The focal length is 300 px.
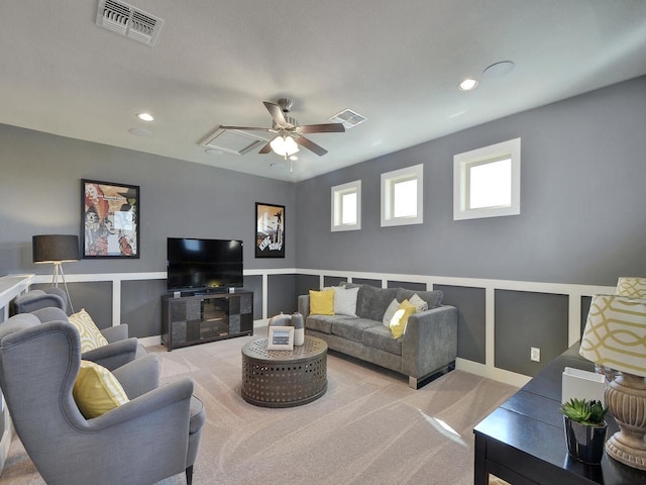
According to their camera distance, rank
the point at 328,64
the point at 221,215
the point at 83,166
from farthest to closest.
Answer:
the point at 221,215, the point at 83,166, the point at 328,64

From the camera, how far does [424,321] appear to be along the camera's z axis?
122 inches

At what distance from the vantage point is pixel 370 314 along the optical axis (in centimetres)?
411

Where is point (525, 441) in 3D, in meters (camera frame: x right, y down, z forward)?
(0.73, 0.71, 1.09)

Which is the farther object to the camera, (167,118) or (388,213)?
(388,213)

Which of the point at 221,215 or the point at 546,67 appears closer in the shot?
the point at 546,67

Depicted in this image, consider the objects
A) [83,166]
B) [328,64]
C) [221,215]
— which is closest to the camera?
[328,64]

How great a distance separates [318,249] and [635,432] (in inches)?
191

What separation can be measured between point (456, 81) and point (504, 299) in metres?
2.25

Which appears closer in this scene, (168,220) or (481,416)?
(481,416)

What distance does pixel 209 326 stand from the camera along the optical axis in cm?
463

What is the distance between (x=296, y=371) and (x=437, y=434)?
120cm

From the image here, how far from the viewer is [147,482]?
1463mm

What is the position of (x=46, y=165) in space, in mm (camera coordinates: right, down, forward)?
(-3436, -961, 3781)

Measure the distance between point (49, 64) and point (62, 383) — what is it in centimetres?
248

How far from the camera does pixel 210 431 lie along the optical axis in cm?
231

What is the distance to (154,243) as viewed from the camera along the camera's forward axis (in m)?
4.55

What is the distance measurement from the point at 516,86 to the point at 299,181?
4.12 m

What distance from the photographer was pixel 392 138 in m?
3.91

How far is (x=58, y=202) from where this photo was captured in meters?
3.85

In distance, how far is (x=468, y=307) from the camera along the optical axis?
355cm

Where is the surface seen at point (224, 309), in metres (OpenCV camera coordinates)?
(-1.55, 1.06, 4.79)

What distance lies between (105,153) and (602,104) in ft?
18.5
